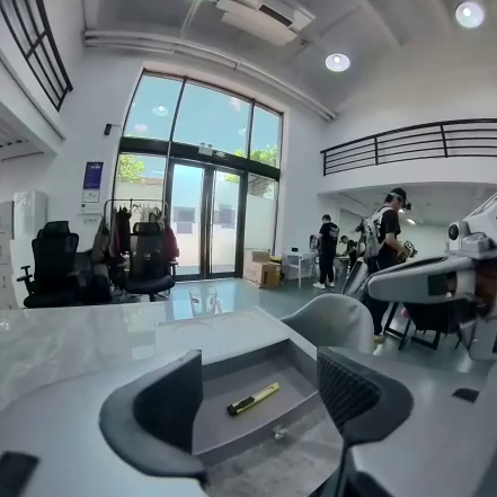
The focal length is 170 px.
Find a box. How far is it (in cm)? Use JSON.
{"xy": [264, 274], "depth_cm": 317.2}
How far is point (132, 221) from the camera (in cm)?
221.1
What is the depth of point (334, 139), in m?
3.875
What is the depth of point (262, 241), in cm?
400.7
